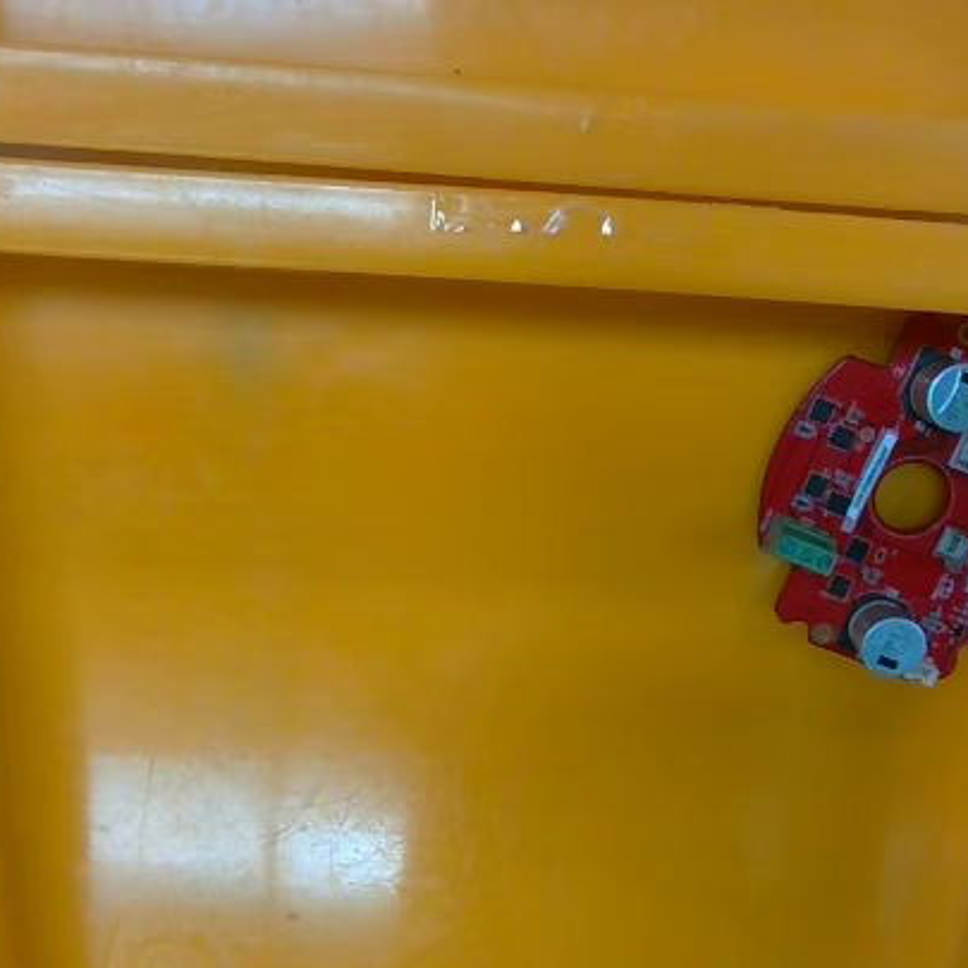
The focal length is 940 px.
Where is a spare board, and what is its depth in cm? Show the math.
Location: (938, 531)
Endpoints: (935, 323), (935, 682)
Size in pixels = 682 - 323 = 359 px
Real size: about 9.3 cm
Depth = focal length * real size / size in pixels = 940 * 9.3 / 359 = 24.4 cm
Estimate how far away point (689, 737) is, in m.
0.272
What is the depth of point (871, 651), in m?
0.237
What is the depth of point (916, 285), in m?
0.168
